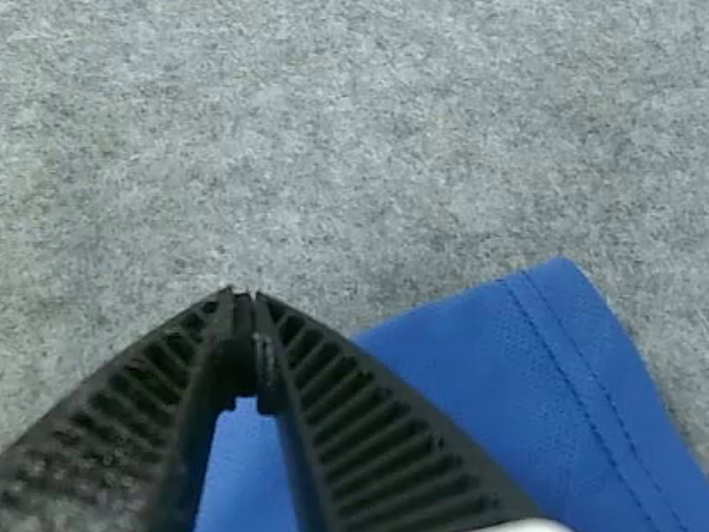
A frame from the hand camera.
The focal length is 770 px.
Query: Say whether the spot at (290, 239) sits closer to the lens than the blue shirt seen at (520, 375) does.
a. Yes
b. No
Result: b. No
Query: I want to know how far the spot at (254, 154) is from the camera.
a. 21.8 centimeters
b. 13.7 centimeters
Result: a. 21.8 centimeters
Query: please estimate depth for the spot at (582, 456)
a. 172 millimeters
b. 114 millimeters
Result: a. 172 millimeters
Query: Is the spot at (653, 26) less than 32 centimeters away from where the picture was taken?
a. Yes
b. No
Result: a. Yes
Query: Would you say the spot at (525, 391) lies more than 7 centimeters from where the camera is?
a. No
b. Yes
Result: b. Yes
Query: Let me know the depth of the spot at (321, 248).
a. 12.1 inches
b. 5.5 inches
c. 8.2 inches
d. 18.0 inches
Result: c. 8.2 inches
